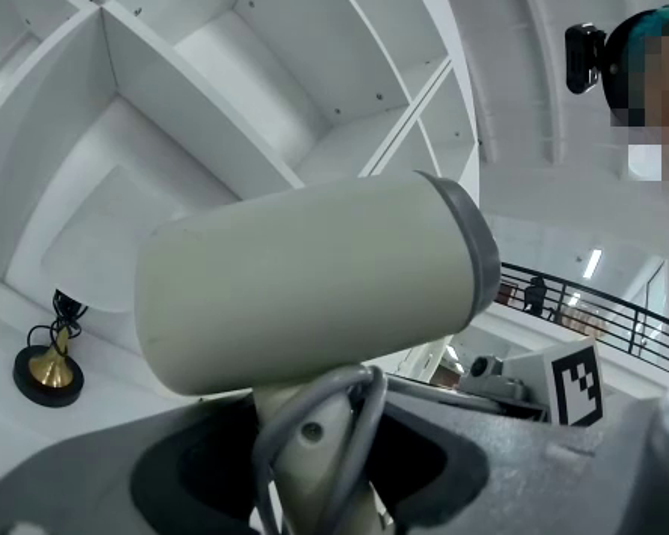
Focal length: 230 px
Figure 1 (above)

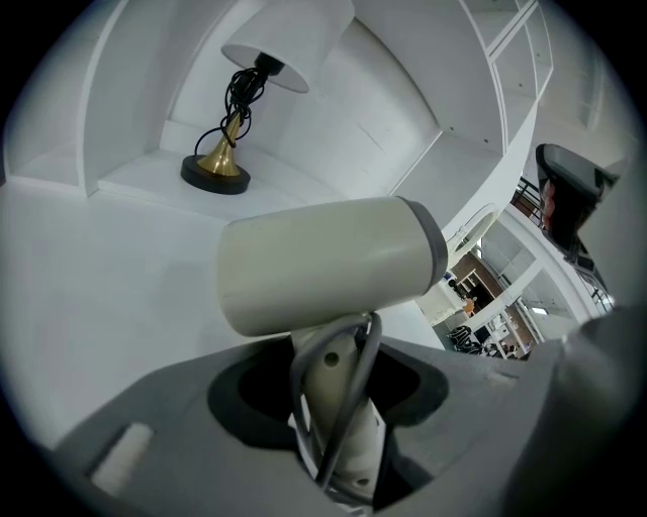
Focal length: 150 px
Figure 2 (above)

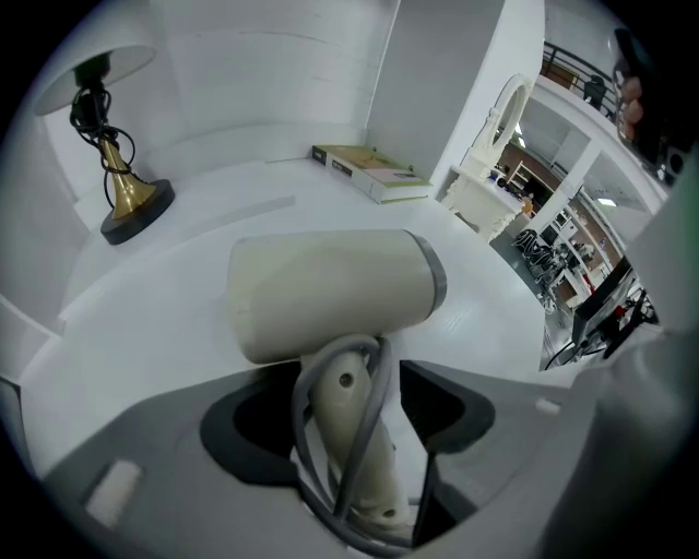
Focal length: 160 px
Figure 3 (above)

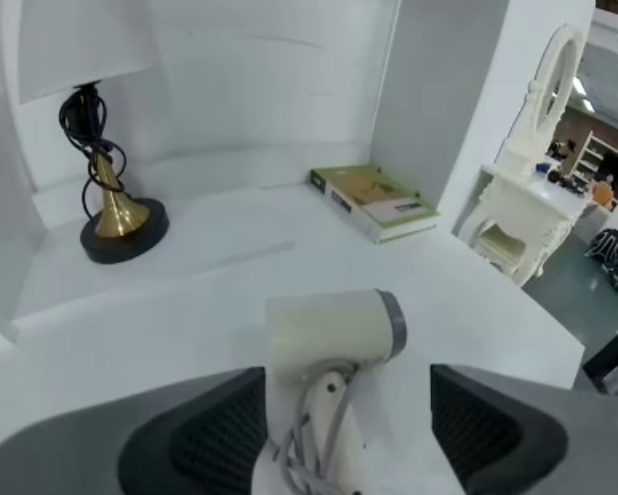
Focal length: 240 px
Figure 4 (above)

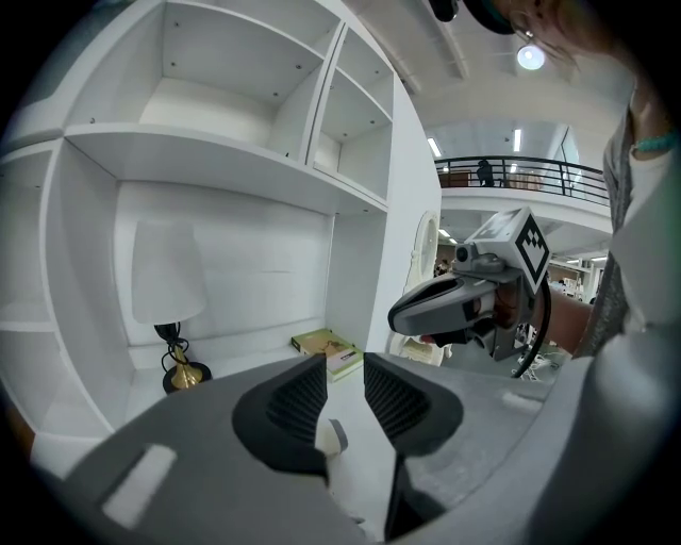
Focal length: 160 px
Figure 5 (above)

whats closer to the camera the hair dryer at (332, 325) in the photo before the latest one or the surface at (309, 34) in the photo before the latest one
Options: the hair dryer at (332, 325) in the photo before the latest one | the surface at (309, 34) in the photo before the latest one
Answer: the hair dryer at (332, 325) in the photo before the latest one
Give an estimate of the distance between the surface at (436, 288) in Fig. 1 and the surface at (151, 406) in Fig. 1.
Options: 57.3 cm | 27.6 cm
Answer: 57.3 cm
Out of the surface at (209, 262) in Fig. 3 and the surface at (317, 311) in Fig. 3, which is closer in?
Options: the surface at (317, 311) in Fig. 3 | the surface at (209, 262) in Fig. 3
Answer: the surface at (317, 311) in Fig. 3
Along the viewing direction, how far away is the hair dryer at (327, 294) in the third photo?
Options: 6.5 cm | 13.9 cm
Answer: 6.5 cm
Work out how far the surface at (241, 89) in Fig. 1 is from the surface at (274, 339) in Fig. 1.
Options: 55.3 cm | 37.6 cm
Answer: 55.3 cm
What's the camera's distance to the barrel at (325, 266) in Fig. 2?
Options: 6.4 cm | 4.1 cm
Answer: 6.4 cm
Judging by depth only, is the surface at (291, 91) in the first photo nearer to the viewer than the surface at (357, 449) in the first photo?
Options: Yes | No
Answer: No
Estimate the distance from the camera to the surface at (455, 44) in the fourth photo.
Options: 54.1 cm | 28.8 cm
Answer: 28.8 cm
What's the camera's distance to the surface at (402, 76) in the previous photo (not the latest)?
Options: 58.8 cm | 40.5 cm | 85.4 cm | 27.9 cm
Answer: 40.5 cm
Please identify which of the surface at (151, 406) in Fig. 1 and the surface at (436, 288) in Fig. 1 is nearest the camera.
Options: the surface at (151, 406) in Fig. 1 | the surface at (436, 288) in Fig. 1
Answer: the surface at (436, 288) in Fig. 1
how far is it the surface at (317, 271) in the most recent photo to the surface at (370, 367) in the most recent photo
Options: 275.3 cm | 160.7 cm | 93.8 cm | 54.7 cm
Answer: 54.7 cm
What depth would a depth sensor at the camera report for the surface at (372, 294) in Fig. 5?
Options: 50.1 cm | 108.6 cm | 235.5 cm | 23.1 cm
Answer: 50.1 cm
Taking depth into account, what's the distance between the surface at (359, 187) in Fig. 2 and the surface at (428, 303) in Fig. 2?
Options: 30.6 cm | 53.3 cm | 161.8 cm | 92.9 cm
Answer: 92.9 cm
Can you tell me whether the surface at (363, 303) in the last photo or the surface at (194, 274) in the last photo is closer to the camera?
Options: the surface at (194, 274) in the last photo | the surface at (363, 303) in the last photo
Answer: the surface at (194, 274) in the last photo
